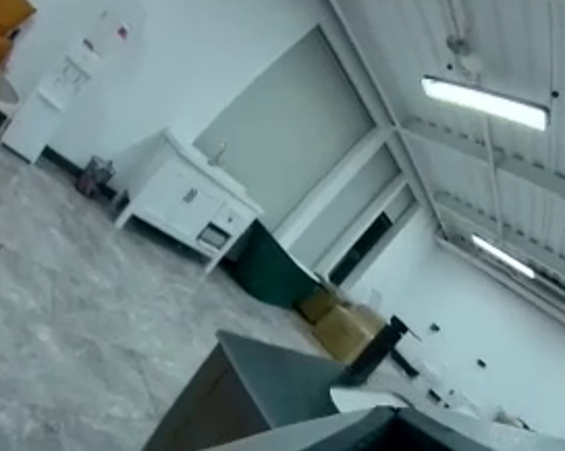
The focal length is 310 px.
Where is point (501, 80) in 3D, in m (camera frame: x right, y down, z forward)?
(1.686, -1.268, 2.035)

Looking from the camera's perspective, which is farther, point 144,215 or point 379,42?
point 379,42

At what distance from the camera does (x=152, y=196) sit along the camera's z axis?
2.593m

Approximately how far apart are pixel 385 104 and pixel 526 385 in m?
4.958

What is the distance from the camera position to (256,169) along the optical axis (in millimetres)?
3594

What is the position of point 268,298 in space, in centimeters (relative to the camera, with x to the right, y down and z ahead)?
(-17.1, 81.5, 358.9)

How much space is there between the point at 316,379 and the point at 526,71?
2.548m

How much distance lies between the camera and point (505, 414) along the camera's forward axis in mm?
3339

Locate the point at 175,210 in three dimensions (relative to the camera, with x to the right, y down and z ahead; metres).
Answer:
(-0.897, -0.126, 2.745)

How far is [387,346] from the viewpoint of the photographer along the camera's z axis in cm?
67.7

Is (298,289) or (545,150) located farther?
(298,289)

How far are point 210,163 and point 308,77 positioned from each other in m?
1.358

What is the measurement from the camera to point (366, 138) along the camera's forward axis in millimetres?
4047

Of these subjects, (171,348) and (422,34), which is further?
(422,34)

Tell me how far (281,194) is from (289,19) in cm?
192.8

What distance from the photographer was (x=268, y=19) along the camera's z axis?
2759mm

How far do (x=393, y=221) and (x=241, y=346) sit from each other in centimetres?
517.4

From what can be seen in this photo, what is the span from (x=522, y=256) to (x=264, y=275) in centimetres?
387.6

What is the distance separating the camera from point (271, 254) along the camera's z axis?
3.349 meters

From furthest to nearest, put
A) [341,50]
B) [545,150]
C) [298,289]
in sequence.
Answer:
[298,289], [341,50], [545,150]

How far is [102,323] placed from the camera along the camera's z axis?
58.36 inches

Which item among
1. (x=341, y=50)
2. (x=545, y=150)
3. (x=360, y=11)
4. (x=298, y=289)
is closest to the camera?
(x=545, y=150)

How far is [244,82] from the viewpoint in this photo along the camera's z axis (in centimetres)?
296.9
